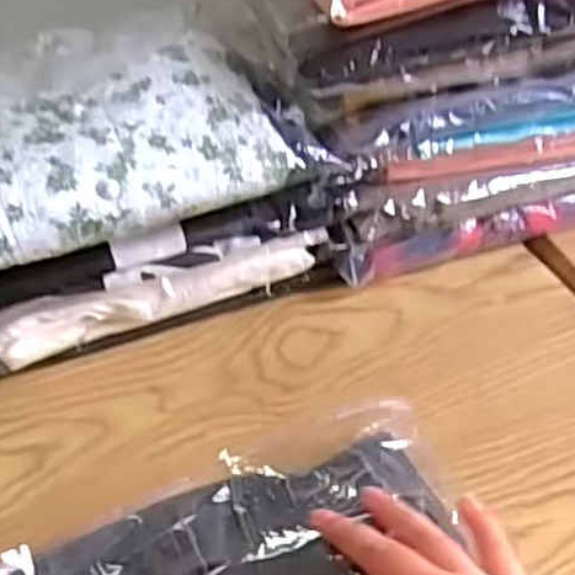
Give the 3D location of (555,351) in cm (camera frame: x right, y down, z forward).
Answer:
(17.9, 4.3, 54.3)

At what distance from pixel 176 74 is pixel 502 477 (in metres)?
0.308

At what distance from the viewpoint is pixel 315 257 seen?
22.71 inches

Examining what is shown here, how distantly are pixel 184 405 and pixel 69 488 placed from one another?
0.085 m

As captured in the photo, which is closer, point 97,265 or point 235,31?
point 97,265

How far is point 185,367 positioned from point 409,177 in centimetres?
19.5

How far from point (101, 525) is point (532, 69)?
1.262 feet

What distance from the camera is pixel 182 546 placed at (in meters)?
0.403

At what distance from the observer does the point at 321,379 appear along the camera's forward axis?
532 mm

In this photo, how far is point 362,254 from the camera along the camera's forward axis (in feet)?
1.873

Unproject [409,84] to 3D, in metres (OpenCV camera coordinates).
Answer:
(0.076, -0.122, 0.525)

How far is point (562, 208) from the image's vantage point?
61.4 cm

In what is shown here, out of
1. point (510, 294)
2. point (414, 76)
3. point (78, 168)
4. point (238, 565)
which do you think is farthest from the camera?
point (510, 294)

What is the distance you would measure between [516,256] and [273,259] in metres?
0.185

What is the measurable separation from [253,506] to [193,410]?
4.70 inches

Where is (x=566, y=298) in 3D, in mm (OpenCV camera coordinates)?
(197, 8, 578)

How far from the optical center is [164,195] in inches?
18.94

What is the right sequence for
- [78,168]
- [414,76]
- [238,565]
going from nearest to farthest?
[238,565] < [78,168] < [414,76]

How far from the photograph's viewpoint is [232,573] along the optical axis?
0.393m

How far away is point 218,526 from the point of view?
40.7cm

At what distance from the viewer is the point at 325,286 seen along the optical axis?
586mm

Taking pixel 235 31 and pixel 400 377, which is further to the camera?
pixel 235 31

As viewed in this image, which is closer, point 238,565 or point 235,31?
point 238,565
